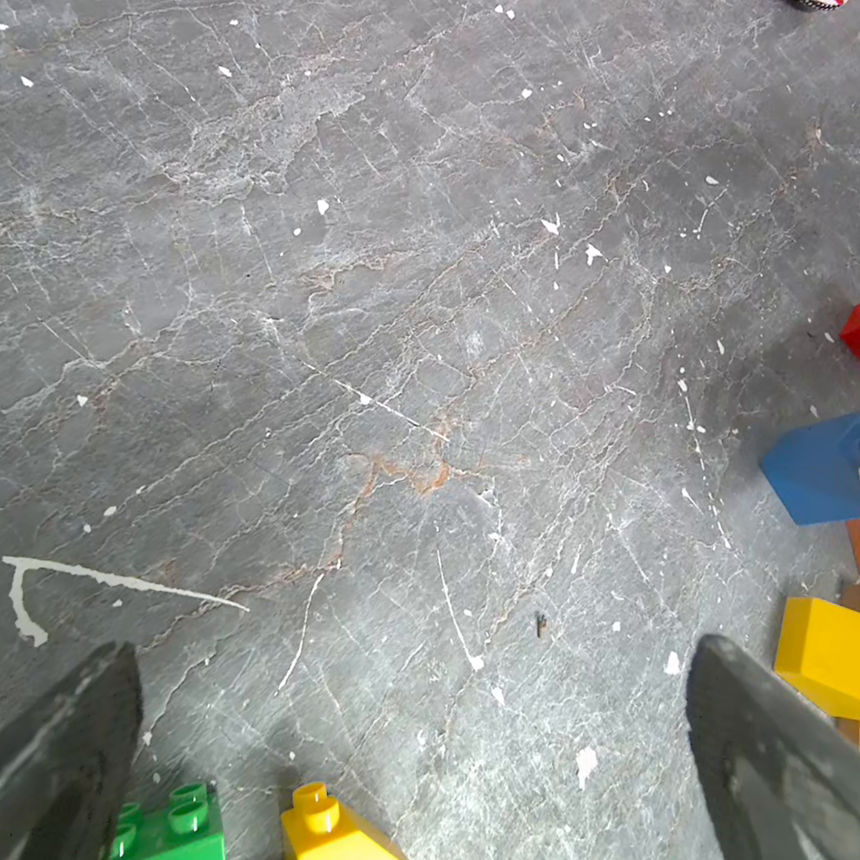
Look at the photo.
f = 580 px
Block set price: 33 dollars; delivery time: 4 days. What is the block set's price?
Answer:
The block set's price is 33 dollars.
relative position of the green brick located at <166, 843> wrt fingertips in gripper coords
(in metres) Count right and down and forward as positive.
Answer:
[-0.056, 0.067, 0.010]
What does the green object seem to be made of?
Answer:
It seems to be made of plastic.
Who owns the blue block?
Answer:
Can't tell from the photo.
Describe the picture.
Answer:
A gripper's two dark fingers reach over a grey, marble-patterned surface with white flecks, with colourful toy bricks and blocks around the edges.
